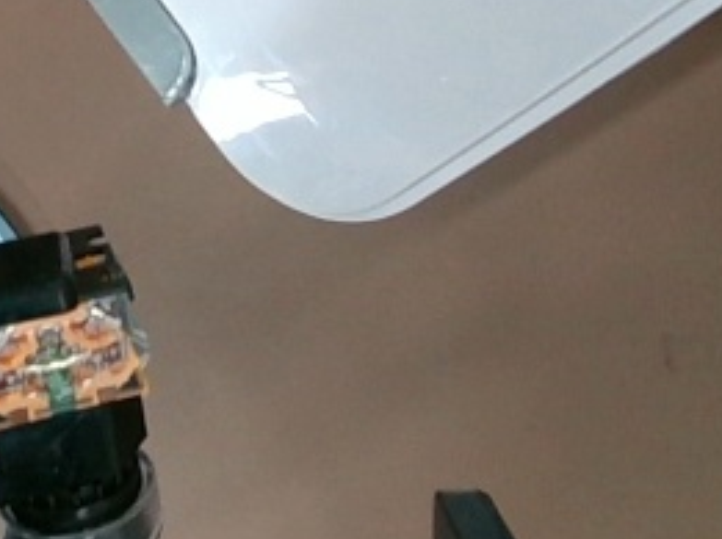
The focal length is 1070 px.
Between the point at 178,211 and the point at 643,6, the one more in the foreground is the point at 643,6.
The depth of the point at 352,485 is 70.9 cm.
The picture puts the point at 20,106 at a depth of 71.5 cm.
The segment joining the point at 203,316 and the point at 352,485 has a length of 14.2 cm.
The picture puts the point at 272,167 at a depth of 41.5 cm.
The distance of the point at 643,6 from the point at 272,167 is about 15.4 cm.
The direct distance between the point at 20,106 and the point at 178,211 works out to 14.5 cm.
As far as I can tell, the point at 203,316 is 71.3 cm from the camera.
